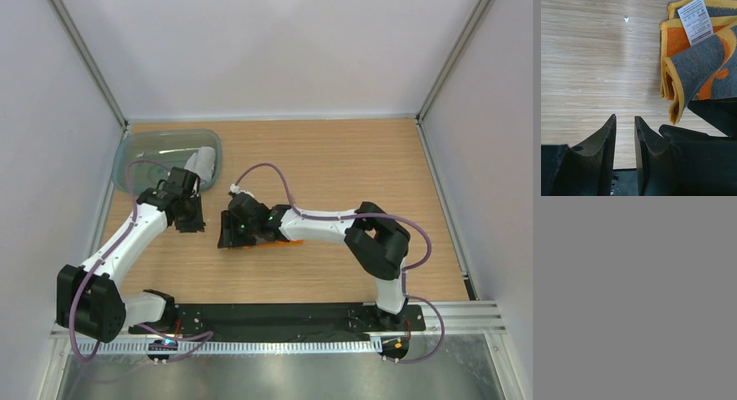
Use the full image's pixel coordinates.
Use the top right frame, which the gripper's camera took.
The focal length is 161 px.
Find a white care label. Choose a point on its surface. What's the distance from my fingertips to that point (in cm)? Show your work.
Where the fingertips would meet: at (626, 118), depth ≈ 14.9 cm
White care label: at (697, 20), depth ≈ 19.3 cm
Forward = object depth − fingertip depth = 19.3 − 14.9 = 4.4 cm
Right of the fingertips ≈ 8.5 cm
Down from the fingertips ≈ -11.4 cm
Total distance = √(forward² + right² + down²) = √(4.4² + 8.5² + (-11.4)²) = 14.9 cm
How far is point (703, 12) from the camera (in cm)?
19.1
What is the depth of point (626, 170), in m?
0.320
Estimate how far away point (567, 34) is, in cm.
19.0
